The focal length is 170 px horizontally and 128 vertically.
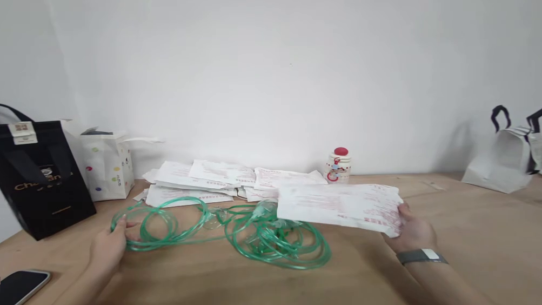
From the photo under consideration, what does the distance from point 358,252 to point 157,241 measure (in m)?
0.399

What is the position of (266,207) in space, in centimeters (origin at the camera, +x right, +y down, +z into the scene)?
(-1.5, 15.9, 40.7)

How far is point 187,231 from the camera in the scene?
0.375 meters

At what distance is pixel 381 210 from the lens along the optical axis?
387 millimetres

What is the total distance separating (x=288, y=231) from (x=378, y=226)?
18.0 centimetres

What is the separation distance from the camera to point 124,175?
439 mm

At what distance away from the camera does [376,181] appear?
0.775 meters

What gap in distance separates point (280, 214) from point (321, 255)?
0.128 meters

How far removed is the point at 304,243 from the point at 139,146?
64.0cm

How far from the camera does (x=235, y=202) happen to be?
1.679ft

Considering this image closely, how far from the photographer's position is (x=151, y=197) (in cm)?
44.3

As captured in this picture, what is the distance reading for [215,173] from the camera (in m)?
0.521

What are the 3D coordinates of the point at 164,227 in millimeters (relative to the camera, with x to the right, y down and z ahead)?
(-255, 239, 390)

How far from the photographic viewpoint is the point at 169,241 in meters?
0.345

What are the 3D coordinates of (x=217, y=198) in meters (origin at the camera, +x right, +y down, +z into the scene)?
(-0.162, 0.182, 0.506)

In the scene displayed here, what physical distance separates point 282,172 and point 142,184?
1.719ft

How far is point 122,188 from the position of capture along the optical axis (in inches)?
17.42

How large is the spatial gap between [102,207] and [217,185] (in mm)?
332
